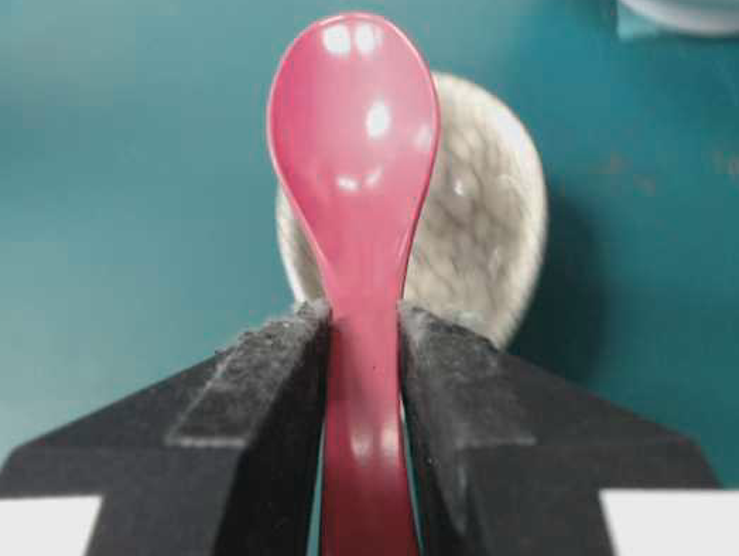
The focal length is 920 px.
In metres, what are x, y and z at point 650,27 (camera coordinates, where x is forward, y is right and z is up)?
(0.260, 0.079, 0.071)

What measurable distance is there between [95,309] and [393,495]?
12.4 centimetres

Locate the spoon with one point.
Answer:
[358,188]

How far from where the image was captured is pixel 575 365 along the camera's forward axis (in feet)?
0.691

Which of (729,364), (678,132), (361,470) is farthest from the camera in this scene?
(678,132)

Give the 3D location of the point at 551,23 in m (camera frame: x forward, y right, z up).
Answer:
(0.269, 0.053, 0.074)

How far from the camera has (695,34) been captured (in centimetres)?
25.9

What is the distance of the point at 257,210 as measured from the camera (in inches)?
9.75

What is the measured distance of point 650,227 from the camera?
0.228m

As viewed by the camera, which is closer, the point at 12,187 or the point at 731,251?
the point at 731,251

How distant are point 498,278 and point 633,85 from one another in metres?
0.081

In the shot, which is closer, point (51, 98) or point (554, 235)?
point (554, 235)

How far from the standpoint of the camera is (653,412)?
20.2cm

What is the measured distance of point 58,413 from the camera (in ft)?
0.730

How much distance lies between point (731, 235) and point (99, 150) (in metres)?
0.174

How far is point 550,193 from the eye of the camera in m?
0.237

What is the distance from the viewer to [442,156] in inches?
9.04

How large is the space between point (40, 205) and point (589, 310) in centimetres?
15.3
